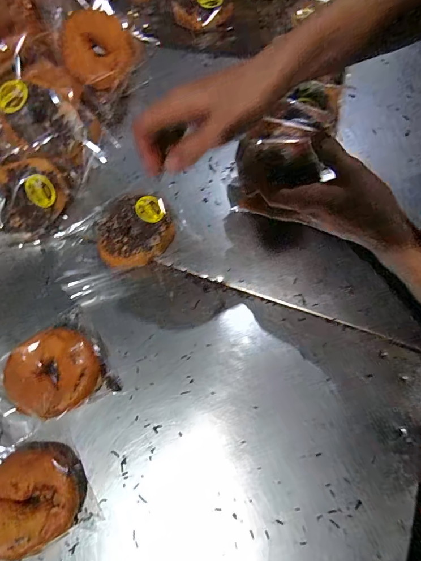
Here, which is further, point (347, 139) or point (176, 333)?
point (347, 139)

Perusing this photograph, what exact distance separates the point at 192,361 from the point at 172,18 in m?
0.586

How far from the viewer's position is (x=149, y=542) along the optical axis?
35.8cm

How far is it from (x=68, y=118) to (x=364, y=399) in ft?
1.652

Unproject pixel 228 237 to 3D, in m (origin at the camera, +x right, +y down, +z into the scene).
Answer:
(0.025, -0.058, 0.473)

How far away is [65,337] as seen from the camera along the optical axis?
15.66 inches

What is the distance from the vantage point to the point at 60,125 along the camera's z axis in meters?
0.454

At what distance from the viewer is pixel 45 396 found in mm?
375

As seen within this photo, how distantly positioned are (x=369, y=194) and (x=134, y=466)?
0.368 metres

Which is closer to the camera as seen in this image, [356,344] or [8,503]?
[8,503]

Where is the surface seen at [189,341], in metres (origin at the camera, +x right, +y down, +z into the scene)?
(-0.026, 0.074, 0.423)

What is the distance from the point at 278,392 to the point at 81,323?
0.251 m

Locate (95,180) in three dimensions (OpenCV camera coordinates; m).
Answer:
(-0.167, -0.146, 0.507)

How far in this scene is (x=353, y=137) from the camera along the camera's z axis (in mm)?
518

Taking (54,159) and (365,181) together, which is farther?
(54,159)

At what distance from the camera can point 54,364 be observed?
0.386 m

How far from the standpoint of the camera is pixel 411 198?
1.631 ft

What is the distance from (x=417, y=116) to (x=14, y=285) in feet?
2.087

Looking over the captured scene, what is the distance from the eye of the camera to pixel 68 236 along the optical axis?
0.474m

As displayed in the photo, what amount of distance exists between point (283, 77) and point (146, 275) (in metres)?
0.274

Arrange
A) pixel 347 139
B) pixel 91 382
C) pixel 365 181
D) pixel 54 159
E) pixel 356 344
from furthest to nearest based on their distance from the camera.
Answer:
pixel 347 139 > pixel 54 159 > pixel 356 344 > pixel 91 382 > pixel 365 181

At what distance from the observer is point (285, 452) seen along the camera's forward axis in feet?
1.247

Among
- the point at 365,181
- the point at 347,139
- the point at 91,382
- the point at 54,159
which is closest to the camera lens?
the point at 365,181
